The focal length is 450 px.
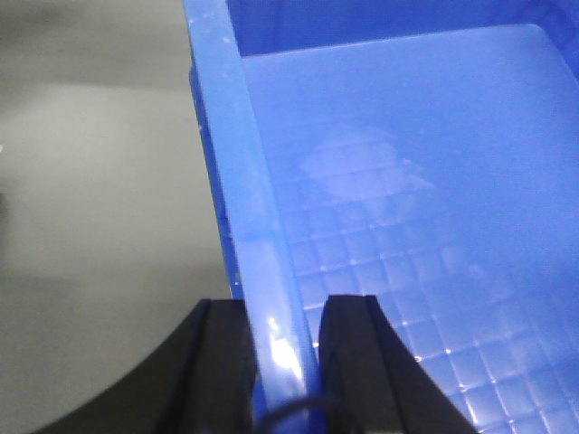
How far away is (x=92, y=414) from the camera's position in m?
0.07

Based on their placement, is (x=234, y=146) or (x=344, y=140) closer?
(x=234, y=146)

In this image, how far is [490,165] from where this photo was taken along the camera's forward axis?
1.092 ft

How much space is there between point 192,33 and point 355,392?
10.5 centimetres

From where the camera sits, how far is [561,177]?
363mm

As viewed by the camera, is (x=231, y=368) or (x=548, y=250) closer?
(x=231, y=368)

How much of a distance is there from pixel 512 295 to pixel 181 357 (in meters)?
0.27

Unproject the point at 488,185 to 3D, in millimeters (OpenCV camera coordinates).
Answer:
(152, -8, 326)

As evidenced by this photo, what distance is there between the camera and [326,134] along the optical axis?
32.8cm

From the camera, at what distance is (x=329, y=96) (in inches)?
13.32

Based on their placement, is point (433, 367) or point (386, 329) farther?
point (433, 367)

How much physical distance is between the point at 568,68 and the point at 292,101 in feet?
0.83

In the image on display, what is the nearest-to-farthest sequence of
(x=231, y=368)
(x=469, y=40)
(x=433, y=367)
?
(x=231, y=368), (x=433, y=367), (x=469, y=40)

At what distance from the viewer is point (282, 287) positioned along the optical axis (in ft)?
0.35

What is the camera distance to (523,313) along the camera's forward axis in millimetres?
292

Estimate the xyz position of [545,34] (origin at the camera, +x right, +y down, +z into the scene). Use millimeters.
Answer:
(244, -148, 412)

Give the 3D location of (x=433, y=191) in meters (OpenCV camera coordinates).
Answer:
(0.111, -0.004, 0.321)

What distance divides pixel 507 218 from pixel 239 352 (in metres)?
0.28

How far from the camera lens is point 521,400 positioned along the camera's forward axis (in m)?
0.27

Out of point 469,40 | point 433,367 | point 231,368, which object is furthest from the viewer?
point 469,40

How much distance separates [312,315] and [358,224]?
0.07 metres

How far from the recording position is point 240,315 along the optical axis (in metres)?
0.11

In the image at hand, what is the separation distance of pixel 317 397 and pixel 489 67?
34.8 cm
